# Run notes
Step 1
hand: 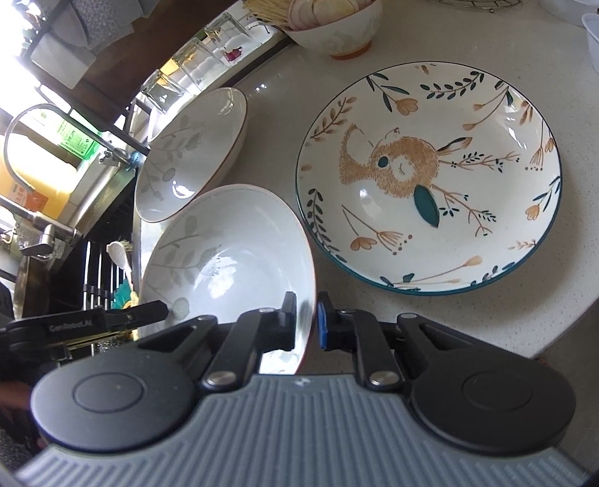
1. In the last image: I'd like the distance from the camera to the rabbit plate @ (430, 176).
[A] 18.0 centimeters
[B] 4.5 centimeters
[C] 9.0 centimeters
A
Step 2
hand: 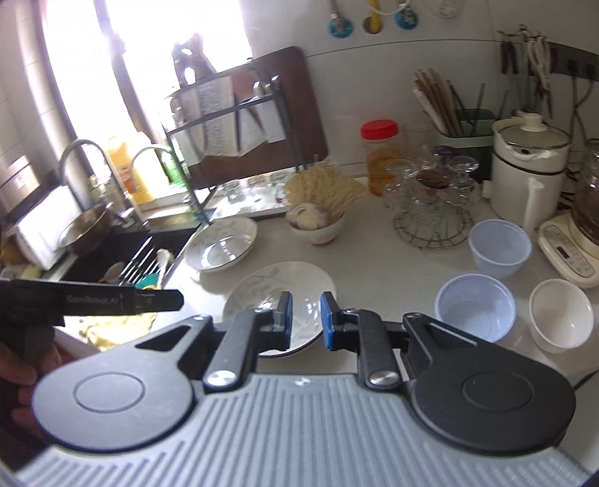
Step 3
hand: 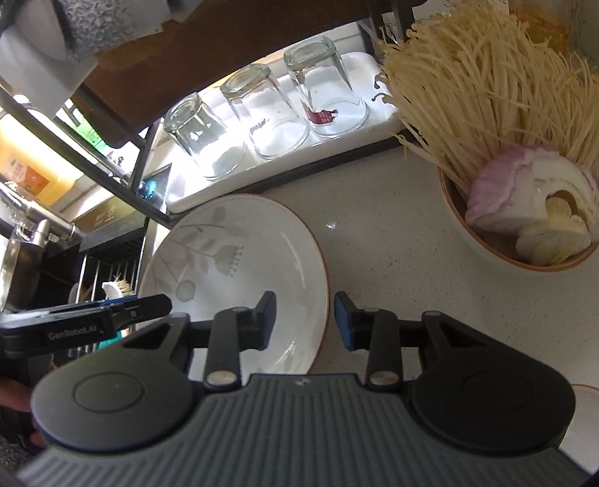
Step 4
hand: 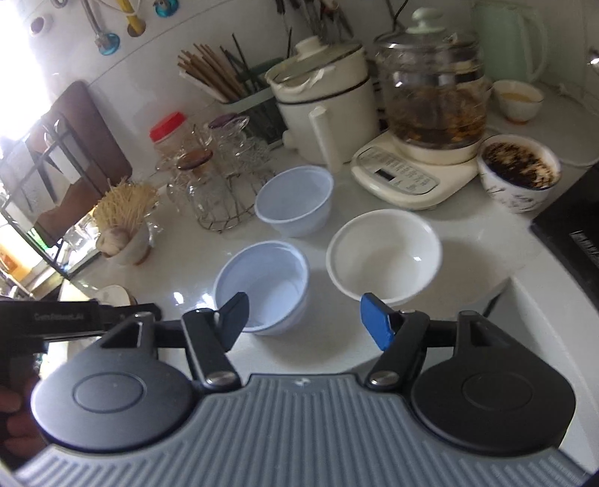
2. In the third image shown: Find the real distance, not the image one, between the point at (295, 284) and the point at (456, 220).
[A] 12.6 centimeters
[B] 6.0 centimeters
A
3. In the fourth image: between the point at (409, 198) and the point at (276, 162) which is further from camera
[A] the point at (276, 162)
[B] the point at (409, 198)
A
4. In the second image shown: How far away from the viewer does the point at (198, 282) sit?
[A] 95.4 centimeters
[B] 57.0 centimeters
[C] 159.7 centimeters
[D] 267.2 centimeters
B
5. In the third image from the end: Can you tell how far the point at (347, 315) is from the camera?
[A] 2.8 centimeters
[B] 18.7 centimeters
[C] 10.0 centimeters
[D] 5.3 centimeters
C
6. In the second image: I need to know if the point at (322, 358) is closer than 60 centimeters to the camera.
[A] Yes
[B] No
A
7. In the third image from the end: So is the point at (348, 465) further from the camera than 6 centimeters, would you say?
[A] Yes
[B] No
B
